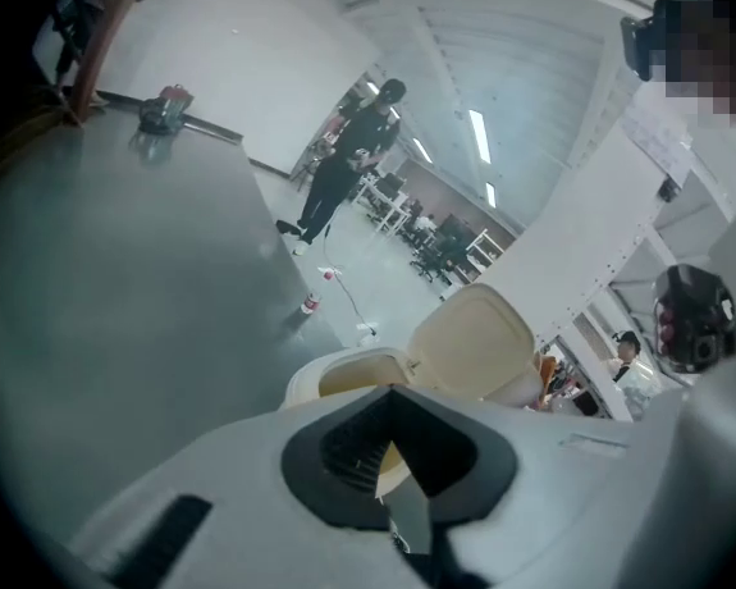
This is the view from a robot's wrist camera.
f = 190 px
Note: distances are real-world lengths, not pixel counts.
**Question:** What distance is there between the spot at (462, 369) and the spot at (391, 323)?
**Answer:** 165.1 centimetres

**Question:** What distance is there between the spot at (528, 172) and the spot at (214, 286)?
**Answer:** 428.1 centimetres

**Question:** What distance is there between the spot at (458, 327) and the spot at (229, 314)?
**Answer:** 74.7 centimetres

